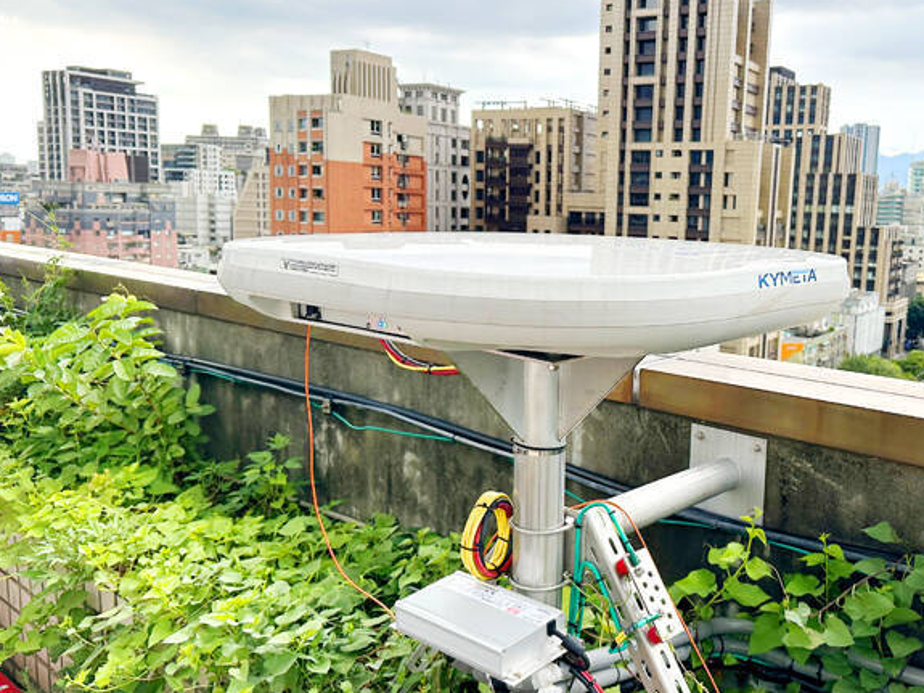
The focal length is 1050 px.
please estimate depth for the white flat satellite dish
No need to be exact. Spell it out.
One hundred thirty-one centimetres
please estimate depth for the white equipment box at (482,626)
No need to be exact. Spell it out.
One hundred fifty-six centimetres
please estimate depth for the surface at (794,431)
No need to be exact. Spell it out.
Two hundred ten centimetres
please estimate depth for the surface at (188,611)
No need to be exact. Spell it out.
Two hundred seventeen centimetres
please estimate depth for the surface at (495,533)
No need to be exact. Spell it out.
One hundred seventy centimetres
please estimate depth for the surface at (383,296)
No need to be exact. Spell it out.
One hundred thirty-eight centimetres
I need the actual distance from the white equipment box at (482,626) to the white flat satellite dish at (532,290), not the on-screen one. No need to be exact. Spell it out.
Fifty-five centimetres
